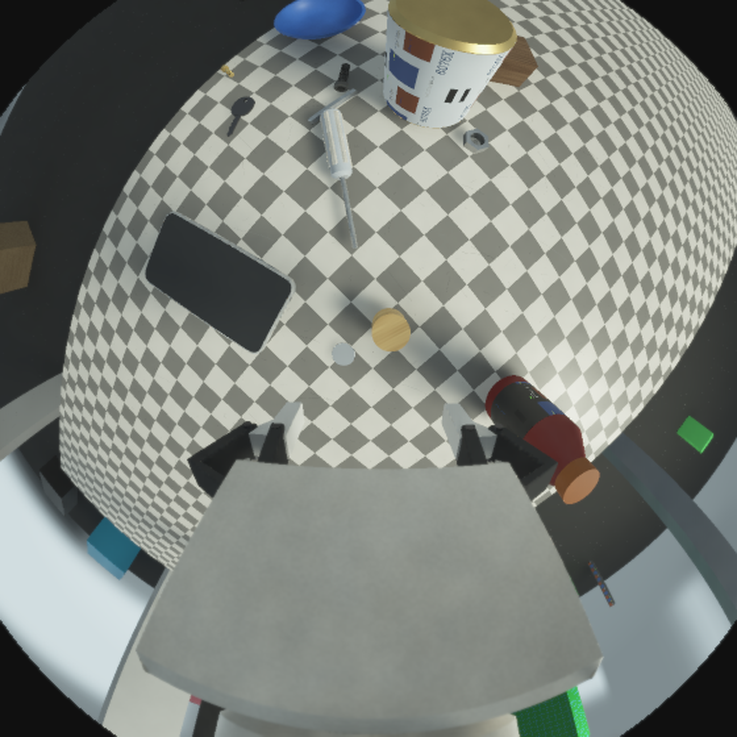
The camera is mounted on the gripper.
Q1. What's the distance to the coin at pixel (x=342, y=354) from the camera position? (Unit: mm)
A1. 233 mm

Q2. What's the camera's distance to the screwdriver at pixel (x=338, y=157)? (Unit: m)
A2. 0.163 m

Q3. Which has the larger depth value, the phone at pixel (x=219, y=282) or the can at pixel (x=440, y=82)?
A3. the phone

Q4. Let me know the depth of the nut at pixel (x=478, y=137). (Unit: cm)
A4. 16.2 cm

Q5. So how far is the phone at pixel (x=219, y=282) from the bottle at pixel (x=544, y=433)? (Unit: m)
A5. 0.278 m

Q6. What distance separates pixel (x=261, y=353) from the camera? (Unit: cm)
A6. 23.6 cm

